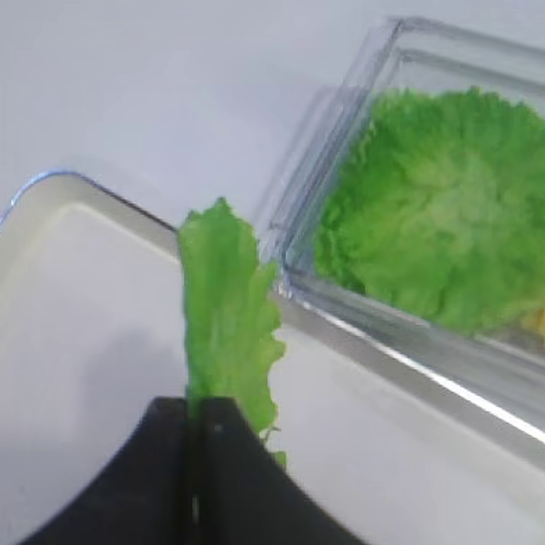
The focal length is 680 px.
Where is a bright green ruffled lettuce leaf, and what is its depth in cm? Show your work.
Position in the image: (463, 215)
Endpoints: (423, 316), (508, 102)
Size in pixels = √((508 − 423)² + (316 − 102)²) = 230 px
Physical size ≈ 11.2 cm
Depth = focal length × physical size ÷ size in pixels = 680 × 11.2 ÷ 230 = 33.1 cm
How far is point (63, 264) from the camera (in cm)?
39.9
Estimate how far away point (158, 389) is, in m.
0.363
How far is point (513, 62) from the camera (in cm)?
36.2
